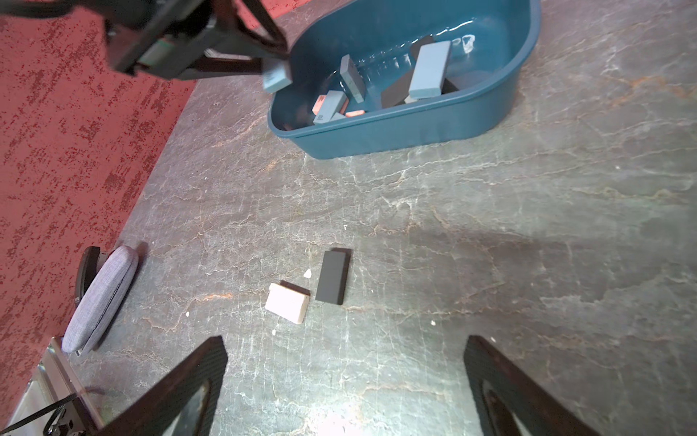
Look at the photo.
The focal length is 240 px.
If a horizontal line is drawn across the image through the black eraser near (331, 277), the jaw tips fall below it.
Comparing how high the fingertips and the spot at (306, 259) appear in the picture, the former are lower.
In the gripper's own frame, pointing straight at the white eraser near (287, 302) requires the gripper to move down.
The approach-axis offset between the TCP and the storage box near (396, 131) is 6.3 inches.
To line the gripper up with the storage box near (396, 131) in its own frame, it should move 1.7 inches right and 2.1 inches up.
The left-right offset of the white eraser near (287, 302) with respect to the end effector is 2.2 inches left.
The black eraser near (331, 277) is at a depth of 8.9 inches.
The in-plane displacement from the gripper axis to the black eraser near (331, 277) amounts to 0.5 inches left and 2.5 inches down.
